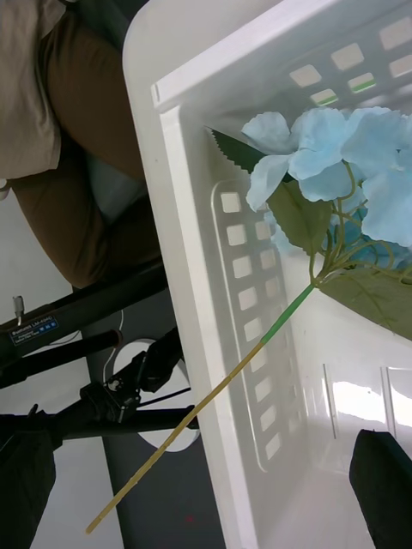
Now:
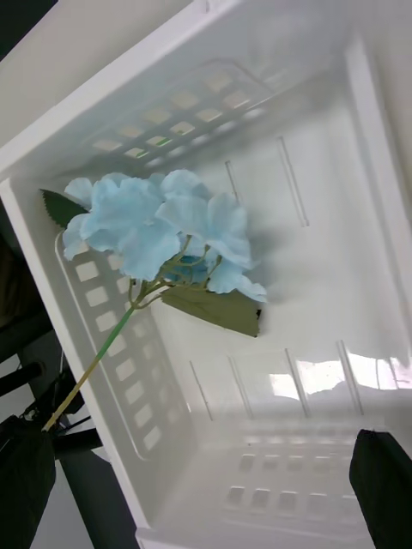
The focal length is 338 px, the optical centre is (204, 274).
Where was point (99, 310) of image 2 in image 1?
[243, 283]
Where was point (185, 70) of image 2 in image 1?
out of view
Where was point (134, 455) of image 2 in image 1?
[255, 464]
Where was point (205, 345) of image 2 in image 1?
[350, 348]
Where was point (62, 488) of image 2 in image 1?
[99, 454]
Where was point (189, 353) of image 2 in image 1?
[324, 355]
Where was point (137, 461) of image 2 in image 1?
[257, 472]
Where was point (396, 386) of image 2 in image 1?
out of view
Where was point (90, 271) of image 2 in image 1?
[239, 236]
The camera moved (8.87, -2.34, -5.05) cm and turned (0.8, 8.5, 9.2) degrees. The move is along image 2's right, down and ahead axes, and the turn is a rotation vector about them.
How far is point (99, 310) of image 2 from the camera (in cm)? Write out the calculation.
In image 1: (243, 283)
Lens distortion: small
Corrected for the turn = (243, 283) rotated by (-0.8, -8.5, -9.2) degrees = (194, 285)
Shift in x = 194 - 99 = 95 px
Pixels from centre = 194 - 204 = -10 px
Depth = (focal length × move right - pixels from centre × move ahead) / shift = (338 × 8.87 - (-10) × (-5.05)) / 95 = (2998.06 - 50.5) / 95 = 2947.56 / 95 = 31.0 cm
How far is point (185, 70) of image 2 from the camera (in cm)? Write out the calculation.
In image 1: out of view, so can't triangulate
Estimated depth ≈ 19.9 cm
